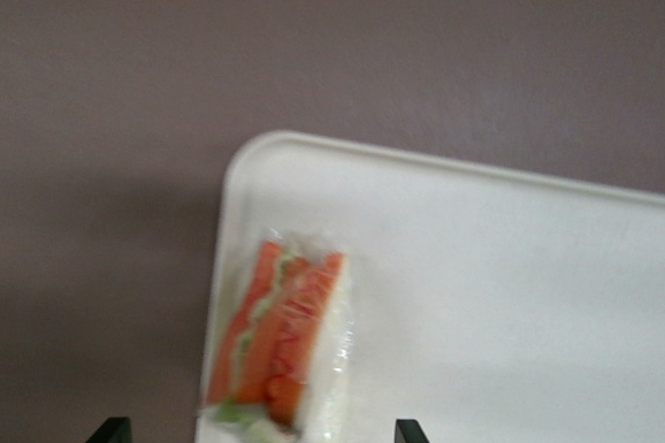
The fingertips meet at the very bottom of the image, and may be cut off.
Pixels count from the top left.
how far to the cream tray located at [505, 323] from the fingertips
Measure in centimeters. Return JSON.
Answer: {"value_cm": 18.3}
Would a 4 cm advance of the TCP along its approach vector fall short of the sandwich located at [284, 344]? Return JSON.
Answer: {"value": true}
